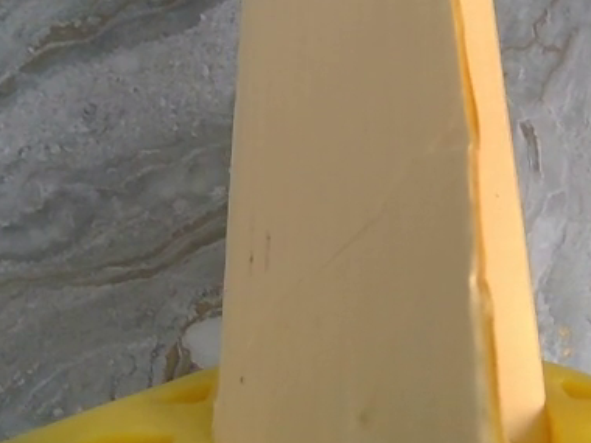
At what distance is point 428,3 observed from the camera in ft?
0.226

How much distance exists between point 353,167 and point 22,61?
9.79 inches

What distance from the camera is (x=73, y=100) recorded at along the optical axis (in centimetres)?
26.5

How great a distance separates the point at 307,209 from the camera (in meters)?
0.070

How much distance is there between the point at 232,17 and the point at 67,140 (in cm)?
8.9

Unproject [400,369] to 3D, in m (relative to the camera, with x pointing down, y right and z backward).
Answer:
(0.014, 0.010, -0.059)

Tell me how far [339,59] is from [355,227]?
21 mm

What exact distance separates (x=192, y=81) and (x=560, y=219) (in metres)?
0.164

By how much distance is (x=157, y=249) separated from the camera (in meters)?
0.239

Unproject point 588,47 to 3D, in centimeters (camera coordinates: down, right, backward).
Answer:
(-8.0, 13.4, -26.1)

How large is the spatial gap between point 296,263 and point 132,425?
0.092ft

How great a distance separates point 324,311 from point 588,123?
22.6 centimetres

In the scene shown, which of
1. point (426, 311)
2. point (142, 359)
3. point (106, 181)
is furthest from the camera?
point (106, 181)

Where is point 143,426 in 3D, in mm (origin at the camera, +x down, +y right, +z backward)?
(24, -17, -76)

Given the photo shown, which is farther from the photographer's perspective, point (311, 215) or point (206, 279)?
point (206, 279)

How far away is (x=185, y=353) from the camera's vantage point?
0.225 metres

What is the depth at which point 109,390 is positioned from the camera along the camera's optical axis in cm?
22.2

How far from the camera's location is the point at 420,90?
0.217 ft

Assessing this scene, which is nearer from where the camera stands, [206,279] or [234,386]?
[234,386]

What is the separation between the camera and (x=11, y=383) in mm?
225

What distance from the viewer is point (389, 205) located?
0.064 metres

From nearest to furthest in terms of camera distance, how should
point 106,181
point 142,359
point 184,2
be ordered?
point 142,359 → point 106,181 → point 184,2

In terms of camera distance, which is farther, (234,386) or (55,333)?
(55,333)
